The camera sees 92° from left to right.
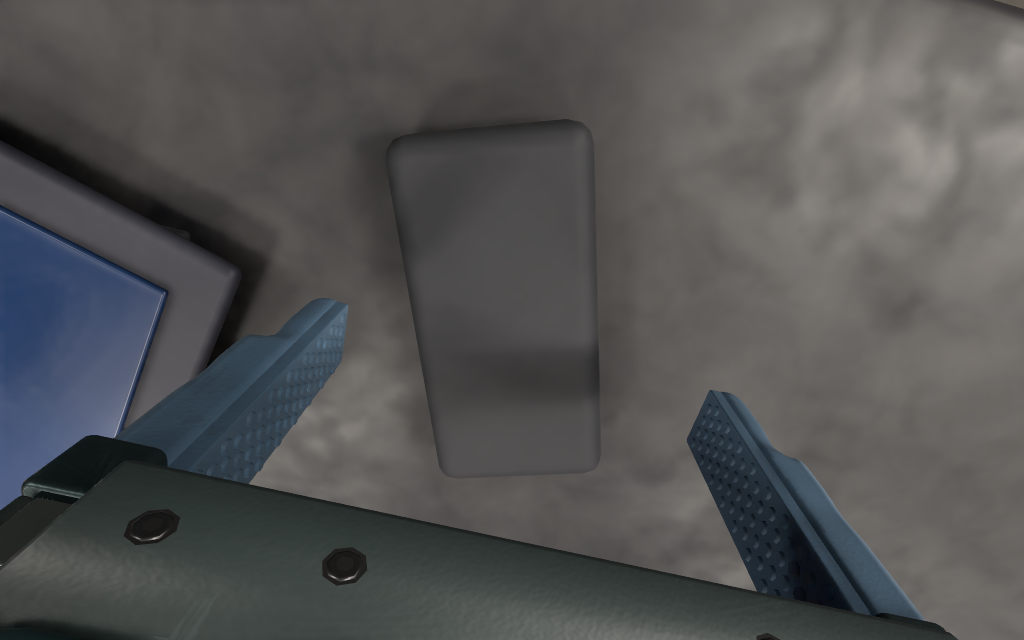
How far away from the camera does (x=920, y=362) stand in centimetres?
21.2

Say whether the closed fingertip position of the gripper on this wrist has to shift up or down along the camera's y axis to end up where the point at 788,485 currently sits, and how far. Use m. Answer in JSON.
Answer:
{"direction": "down", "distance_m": 0.021}

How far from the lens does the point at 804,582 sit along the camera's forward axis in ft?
0.311

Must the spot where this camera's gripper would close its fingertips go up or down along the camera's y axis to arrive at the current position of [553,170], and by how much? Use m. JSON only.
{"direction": "up", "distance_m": 0.065}

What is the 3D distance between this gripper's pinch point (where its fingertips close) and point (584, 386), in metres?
0.045

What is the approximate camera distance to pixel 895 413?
0.727ft

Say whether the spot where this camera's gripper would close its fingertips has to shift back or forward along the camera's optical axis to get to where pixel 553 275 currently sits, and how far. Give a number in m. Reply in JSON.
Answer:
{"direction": "forward", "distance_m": 0.020}

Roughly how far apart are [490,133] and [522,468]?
13.0 cm

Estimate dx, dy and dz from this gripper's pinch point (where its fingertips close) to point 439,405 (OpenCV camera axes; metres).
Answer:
(-0.033, 0.017, 0.043)

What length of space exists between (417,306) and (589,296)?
6.2cm

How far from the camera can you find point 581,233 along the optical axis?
16.6 cm

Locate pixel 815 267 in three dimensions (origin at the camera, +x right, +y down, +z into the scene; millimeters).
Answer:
(121, -21, 198)

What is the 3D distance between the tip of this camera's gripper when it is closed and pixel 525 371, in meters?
0.035

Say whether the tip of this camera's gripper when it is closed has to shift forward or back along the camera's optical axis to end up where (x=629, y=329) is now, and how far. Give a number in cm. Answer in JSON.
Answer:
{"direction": "forward", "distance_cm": 5.9}

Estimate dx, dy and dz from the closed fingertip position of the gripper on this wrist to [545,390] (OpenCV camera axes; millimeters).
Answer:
(9, 10, 38)

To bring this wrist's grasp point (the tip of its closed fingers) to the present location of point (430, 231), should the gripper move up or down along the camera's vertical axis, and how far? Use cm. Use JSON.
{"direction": "up", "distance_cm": 4.7}

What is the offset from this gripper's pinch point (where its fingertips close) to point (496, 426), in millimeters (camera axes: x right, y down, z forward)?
(-10, 26, 45)

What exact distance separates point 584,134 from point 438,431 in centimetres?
12.4

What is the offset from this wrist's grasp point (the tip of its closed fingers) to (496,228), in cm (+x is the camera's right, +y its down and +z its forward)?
(-0.9, -4.8, 1.5)

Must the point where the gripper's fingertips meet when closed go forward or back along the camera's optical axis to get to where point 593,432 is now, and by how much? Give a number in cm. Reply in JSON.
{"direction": "forward", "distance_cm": 4.6}
